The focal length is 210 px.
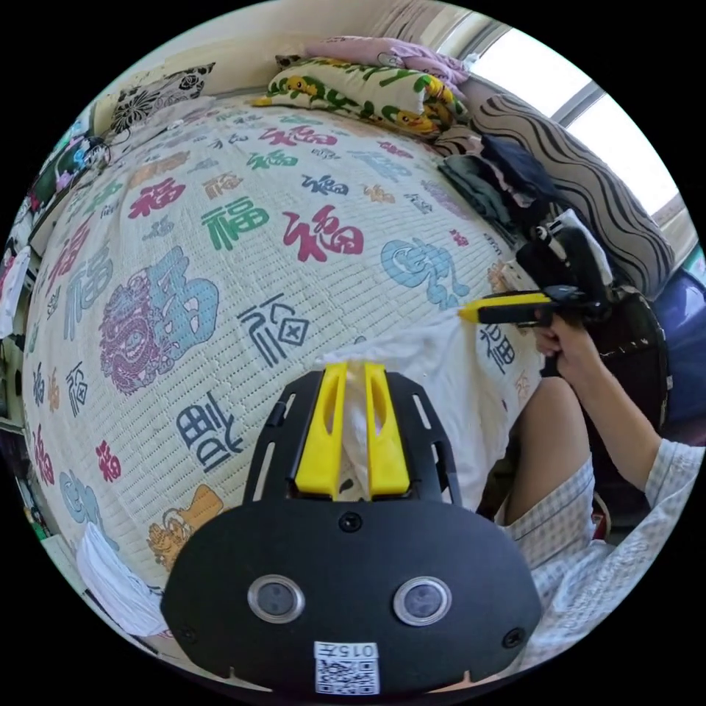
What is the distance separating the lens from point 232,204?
20.8 cm

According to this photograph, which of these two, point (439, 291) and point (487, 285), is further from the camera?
point (487, 285)

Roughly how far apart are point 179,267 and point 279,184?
194mm

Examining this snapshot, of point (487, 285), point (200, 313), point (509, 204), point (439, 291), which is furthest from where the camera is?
point (509, 204)

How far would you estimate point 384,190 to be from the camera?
296mm

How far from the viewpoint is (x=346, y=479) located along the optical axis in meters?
0.174

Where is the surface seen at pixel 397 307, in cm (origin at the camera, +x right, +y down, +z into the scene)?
(4.9, -6.1, 23.3)

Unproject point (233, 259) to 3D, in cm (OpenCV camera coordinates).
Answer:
(-13.7, -11.3, 19.2)

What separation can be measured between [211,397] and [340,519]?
0.552 ft

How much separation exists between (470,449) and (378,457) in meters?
0.215

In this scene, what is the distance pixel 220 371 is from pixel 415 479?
180mm

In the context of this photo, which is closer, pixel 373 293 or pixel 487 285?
pixel 373 293

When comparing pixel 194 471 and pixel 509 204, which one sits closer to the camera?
pixel 194 471

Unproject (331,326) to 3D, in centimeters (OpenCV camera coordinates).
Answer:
(-2.4, -3.4, 20.4)

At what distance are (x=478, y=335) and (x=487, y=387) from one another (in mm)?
75

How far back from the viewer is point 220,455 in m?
0.148

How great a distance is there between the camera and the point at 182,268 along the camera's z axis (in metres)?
0.173

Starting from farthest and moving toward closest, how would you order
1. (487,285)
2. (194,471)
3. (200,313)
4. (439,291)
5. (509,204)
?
(509,204), (487,285), (439,291), (200,313), (194,471)

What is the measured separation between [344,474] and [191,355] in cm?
18.3

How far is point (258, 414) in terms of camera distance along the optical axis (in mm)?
166

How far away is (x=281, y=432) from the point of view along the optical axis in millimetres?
78

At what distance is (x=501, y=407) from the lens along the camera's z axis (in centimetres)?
24.3

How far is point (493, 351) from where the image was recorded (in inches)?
10.57
